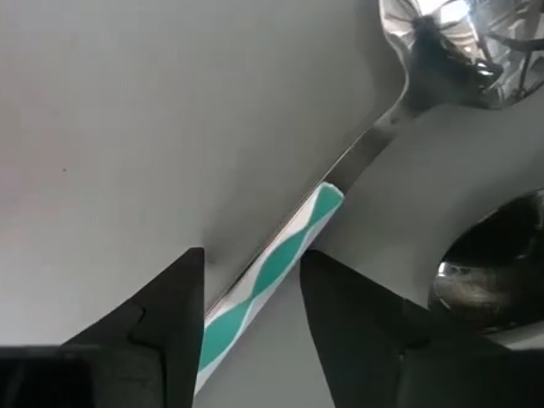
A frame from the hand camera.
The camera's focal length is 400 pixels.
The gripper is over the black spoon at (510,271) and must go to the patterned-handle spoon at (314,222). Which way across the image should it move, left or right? left
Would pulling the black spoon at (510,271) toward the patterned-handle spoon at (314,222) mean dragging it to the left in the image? yes
